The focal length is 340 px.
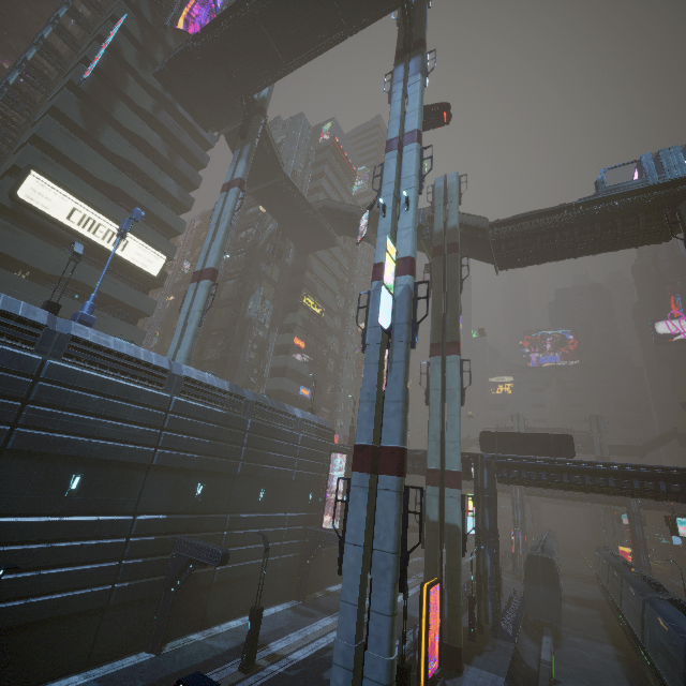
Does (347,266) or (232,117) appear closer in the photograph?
(232,117)

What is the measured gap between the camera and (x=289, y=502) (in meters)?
26.8

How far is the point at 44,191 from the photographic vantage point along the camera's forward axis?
23.8 meters

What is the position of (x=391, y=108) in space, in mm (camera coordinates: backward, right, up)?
(-22078, 3139, 15075)

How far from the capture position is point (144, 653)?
1642 centimetres

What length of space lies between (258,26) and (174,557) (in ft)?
123

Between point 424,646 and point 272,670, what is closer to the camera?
point 424,646

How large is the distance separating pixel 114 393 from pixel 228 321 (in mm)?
26454

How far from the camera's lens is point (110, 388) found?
16.2 metres

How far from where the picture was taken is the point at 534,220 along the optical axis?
27469 millimetres

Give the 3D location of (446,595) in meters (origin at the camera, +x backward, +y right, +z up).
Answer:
(-19.67, 5.93, -14.48)

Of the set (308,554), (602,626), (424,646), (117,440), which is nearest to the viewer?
(424,646)

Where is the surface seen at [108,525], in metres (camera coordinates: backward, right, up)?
(-15.68, -10.71, -8.35)

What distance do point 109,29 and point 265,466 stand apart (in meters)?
38.7

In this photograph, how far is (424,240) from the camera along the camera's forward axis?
110 feet

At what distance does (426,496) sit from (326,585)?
15.2 metres

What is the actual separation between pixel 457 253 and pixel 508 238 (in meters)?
4.80

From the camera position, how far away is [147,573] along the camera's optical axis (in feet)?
55.6

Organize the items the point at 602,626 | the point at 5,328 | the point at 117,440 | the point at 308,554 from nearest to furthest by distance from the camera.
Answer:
the point at 5,328
the point at 117,440
the point at 308,554
the point at 602,626

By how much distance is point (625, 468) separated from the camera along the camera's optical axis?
84.2ft

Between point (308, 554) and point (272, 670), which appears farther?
point (308, 554)

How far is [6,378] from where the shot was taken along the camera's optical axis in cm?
1313

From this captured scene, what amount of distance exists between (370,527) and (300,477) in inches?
624
